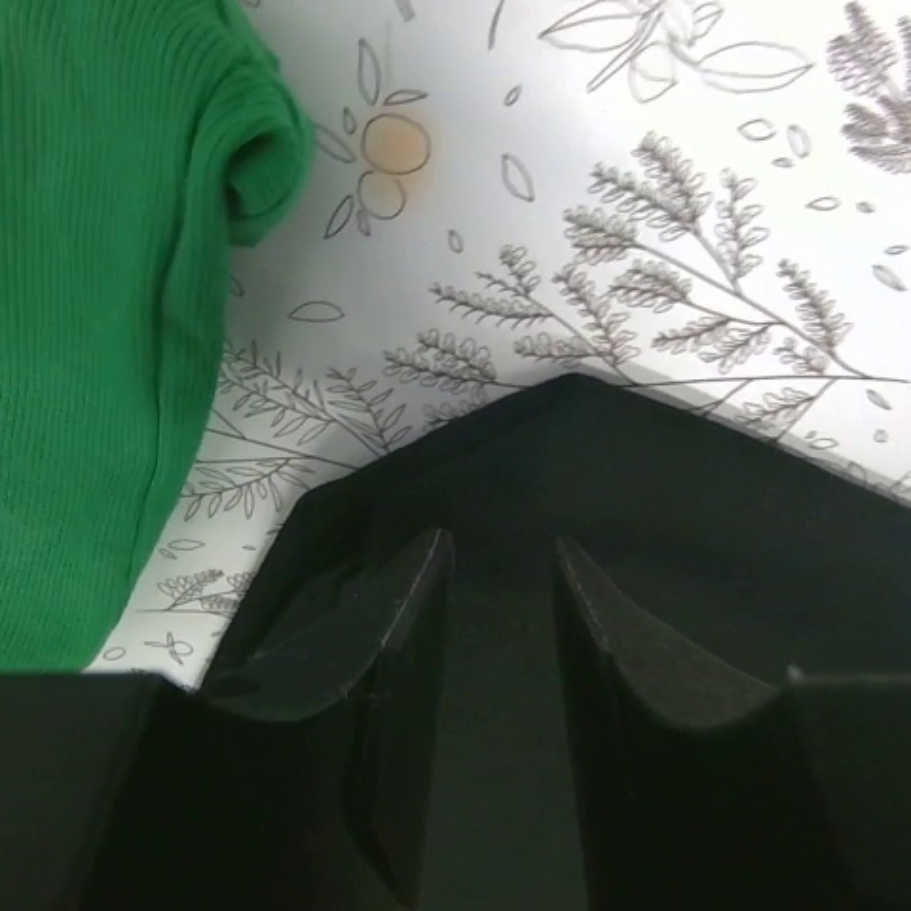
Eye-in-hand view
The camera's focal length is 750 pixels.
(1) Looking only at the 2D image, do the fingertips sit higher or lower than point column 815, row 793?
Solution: In the 2D image, the fingertips appear higher than point column 815, row 793.
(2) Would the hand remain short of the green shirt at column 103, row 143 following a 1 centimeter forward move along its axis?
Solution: yes
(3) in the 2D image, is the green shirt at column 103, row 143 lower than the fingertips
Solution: No.
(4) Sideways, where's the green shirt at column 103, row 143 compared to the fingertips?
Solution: Best guess: 6.1 centimeters to the left.
